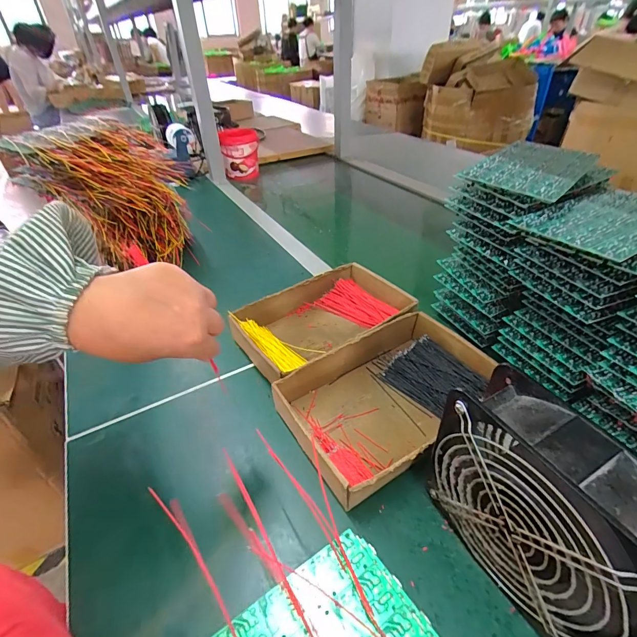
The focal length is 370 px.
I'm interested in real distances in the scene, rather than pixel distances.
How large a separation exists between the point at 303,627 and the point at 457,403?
6.50 inches

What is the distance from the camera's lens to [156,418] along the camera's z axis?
443mm

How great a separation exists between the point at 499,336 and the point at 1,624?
0.516m

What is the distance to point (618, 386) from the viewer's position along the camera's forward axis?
1.170ft

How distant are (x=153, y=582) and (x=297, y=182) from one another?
40.94 inches

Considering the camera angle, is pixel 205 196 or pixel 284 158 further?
pixel 284 158

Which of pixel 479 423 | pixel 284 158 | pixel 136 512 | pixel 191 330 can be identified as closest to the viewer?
pixel 479 423

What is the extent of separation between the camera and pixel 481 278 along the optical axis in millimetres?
503

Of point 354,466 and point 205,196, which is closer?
point 354,466

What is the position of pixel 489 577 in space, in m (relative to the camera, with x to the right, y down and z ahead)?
(0.136, 0.207, 0.294)

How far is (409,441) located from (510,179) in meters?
0.306

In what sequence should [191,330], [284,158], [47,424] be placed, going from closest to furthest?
[191,330], [47,424], [284,158]

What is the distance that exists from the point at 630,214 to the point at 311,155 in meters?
1.137

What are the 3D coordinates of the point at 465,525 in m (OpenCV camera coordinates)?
(0.119, 0.167, 0.299)

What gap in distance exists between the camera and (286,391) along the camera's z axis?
1.380 ft

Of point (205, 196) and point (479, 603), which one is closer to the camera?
point (479, 603)

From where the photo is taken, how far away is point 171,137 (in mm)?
1121

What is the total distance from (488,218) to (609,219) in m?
0.115

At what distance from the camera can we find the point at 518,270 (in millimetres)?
427

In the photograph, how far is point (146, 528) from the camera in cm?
34.3

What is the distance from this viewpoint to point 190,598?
29.1cm

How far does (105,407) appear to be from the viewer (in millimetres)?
450

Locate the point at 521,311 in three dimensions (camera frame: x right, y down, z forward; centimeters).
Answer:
(25.2, -0.9, 45.8)
